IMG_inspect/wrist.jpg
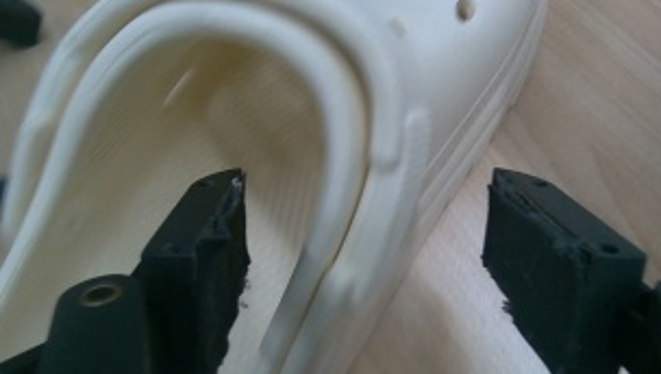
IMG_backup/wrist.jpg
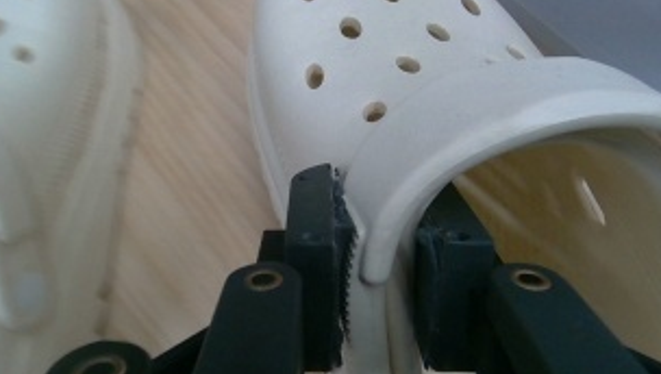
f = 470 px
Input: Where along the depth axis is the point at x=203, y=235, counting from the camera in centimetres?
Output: 22.6 cm
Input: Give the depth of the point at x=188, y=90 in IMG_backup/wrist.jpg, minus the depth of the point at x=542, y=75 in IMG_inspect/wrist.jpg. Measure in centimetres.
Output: 7.3 cm
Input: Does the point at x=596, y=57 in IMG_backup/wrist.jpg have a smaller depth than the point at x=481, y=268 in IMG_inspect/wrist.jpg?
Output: nope
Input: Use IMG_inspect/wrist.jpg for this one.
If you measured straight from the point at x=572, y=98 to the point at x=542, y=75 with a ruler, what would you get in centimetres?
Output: 1.5 cm
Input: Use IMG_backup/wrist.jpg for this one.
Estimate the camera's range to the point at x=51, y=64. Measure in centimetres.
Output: 19.5 cm
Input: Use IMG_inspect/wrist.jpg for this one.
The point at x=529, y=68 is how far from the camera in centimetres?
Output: 17.7 cm
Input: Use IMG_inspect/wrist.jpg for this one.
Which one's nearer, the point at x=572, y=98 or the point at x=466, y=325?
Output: the point at x=466, y=325
